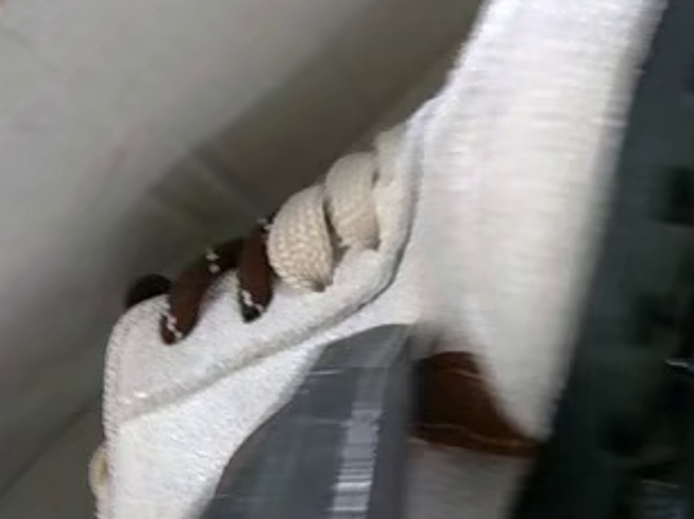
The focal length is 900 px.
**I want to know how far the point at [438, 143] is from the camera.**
~103 millimeters.

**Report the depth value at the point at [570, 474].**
~94 millimeters.

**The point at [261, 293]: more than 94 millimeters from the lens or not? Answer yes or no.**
Yes.

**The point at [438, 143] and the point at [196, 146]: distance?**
~61 millimeters.

